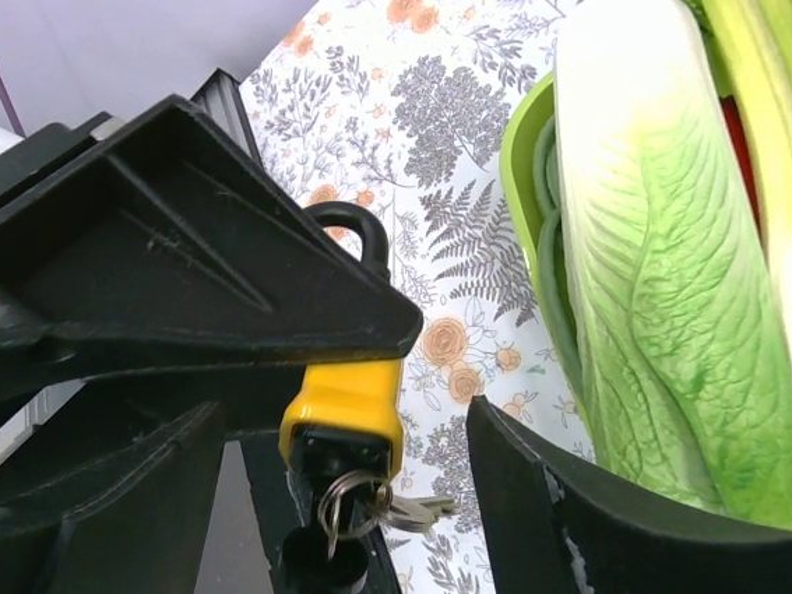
From the end effector fingertips to the cabbage seen at (690, 411) it is 14.3 centimeters.
